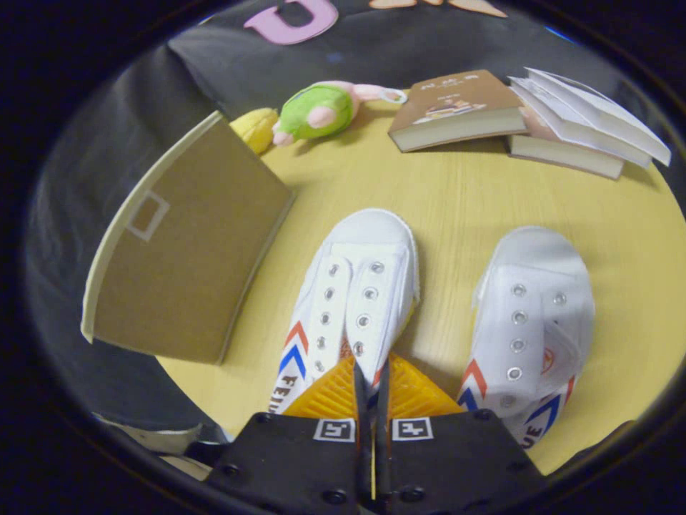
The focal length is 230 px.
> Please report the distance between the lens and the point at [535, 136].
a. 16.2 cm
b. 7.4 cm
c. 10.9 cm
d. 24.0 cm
a.
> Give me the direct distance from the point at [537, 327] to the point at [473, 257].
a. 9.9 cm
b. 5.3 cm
a.
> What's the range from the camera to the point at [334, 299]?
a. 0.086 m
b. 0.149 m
b.
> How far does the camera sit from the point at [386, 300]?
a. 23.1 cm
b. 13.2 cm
b.
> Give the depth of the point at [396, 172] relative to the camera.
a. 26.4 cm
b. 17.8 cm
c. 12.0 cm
a.
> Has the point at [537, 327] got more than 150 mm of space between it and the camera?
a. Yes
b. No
b.
